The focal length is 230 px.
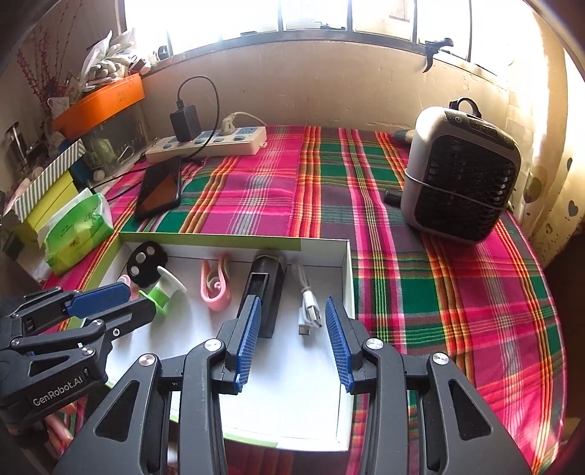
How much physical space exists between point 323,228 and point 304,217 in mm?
25

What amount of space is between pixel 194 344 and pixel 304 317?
3.52 inches

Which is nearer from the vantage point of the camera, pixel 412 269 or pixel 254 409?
pixel 254 409

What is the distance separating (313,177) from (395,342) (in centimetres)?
22.4

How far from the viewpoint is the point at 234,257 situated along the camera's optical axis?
0.646ft

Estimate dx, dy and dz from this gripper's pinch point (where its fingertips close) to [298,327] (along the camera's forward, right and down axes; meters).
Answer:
(0.032, 0.005, 0.025)

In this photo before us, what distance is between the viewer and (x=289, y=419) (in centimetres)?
11.7

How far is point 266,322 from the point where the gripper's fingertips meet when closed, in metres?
0.03

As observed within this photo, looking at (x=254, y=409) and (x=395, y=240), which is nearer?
(x=254, y=409)

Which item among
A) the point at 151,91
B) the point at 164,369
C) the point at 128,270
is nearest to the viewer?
the point at 164,369

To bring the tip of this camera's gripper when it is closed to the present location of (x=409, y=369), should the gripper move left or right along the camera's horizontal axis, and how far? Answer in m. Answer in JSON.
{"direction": "right", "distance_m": 0.042}

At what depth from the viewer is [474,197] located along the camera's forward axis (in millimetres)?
155

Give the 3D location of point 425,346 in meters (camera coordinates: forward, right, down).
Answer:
(0.140, 0.106, 0.079)

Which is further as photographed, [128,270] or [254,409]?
[128,270]

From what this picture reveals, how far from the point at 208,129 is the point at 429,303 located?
56.3 cm

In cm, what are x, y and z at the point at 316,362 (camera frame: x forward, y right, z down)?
(14.3, 1.8, 8.2)

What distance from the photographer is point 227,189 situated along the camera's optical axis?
28.4cm

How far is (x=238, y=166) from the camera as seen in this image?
0.32 m

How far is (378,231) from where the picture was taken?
8.75 inches

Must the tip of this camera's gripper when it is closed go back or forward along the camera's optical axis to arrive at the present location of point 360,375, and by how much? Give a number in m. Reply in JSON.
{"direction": "back", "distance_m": 0.063}

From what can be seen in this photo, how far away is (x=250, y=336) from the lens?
8.8 centimetres

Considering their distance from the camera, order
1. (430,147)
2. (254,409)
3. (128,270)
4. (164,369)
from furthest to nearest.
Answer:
(128,270) > (430,147) > (254,409) > (164,369)

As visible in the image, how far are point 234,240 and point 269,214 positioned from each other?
0.243ft

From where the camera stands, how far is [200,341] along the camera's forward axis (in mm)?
155

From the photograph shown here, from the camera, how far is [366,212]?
0.791 feet

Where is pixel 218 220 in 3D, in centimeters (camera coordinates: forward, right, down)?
(24.4, -8.2, -2.8)

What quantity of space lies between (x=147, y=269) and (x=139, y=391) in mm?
166
